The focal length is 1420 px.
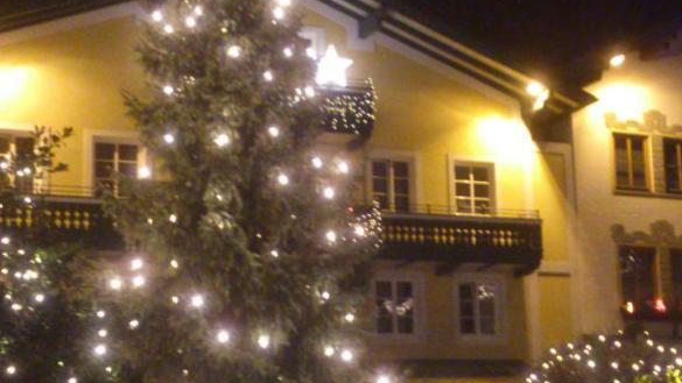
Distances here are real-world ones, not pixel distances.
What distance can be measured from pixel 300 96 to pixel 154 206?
177 cm

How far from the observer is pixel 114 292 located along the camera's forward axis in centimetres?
1270

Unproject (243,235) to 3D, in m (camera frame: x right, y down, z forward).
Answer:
(-0.90, 0.41, 13.25)

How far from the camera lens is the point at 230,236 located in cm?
1318

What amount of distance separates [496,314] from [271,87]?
1586cm

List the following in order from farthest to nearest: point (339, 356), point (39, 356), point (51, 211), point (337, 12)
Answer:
point (337, 12), point (51, 211), point (339, 356), point (39, 356)

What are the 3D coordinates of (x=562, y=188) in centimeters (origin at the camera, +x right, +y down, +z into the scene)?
(466, -8, 2971)

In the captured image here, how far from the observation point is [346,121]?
26816 mm

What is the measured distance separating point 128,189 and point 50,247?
1.81m

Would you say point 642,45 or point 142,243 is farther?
point 642,45

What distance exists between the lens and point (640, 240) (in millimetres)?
30376

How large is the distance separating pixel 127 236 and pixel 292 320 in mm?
1751

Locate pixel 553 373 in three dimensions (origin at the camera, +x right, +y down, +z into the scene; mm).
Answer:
(2035, 1747, 13539)

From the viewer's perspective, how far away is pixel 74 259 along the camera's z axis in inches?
472

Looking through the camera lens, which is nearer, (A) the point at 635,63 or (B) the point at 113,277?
(B) the point at 113,277

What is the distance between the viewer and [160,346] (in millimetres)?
12750

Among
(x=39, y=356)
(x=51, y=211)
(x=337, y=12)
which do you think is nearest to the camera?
(x=39, y=356)

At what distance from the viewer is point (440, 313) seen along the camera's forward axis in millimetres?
28172

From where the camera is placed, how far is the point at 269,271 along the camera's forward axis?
1328cm

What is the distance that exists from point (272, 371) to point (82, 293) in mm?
2051

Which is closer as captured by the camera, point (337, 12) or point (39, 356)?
point (39, 356)

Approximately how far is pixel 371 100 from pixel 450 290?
416 centimetres

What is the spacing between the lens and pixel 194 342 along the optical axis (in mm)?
12853
